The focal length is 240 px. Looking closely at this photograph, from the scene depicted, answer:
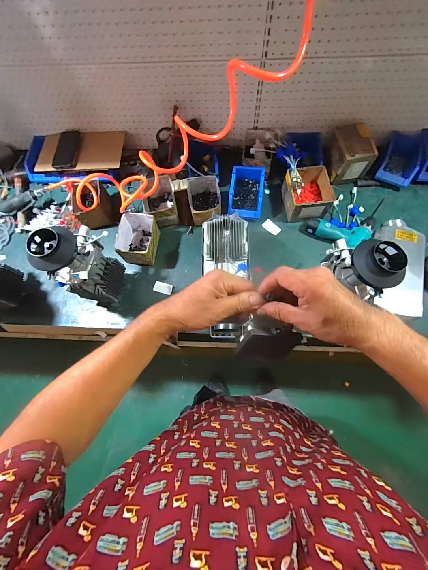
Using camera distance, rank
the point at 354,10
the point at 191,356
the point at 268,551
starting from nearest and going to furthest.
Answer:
the point at 268,551
the point at 354,10
the point at 191,356

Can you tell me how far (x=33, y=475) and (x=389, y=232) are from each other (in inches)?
38.99

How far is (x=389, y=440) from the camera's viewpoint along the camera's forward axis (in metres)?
1.212

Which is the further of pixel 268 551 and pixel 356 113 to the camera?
pixel 356 113

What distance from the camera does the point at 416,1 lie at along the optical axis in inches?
23.12

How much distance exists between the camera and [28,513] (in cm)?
20.5

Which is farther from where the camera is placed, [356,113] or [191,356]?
[191,356]

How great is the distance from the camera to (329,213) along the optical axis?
899 mm

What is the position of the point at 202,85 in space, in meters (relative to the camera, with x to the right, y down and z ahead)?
(-0.036, -0.640, 0.786)

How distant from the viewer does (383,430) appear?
1.237 m

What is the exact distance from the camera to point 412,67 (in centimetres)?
71.7

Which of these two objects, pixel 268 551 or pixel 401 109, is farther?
pixel 401 109

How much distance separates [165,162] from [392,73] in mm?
756

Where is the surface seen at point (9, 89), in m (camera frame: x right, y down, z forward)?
(-0.725, -0.696, 0.870)

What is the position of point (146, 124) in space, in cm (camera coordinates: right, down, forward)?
(-25.3, -60.7, 92.5)

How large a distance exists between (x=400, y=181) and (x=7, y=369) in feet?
7.175

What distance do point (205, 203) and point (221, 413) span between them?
759 millimetres

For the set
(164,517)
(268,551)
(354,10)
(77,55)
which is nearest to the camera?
(268,551)

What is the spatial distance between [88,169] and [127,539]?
105.0cm

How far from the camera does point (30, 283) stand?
86.0cm

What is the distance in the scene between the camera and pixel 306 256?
2.782 feet

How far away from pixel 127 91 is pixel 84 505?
104.8cm

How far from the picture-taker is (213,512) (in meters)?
0.190
